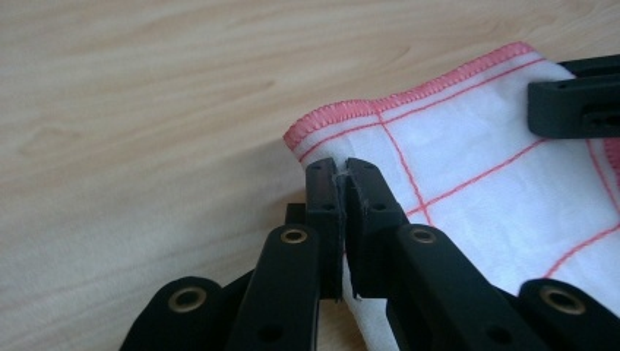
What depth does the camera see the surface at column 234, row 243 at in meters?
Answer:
roughly 0.125 metres
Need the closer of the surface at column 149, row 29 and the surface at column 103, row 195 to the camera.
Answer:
the surface at column 103, row 195
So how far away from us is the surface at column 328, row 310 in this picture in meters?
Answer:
roughly 0.119 metres
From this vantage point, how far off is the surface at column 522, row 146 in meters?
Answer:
roughly 0.131 metres
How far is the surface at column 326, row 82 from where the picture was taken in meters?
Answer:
roughly 0.177 metres
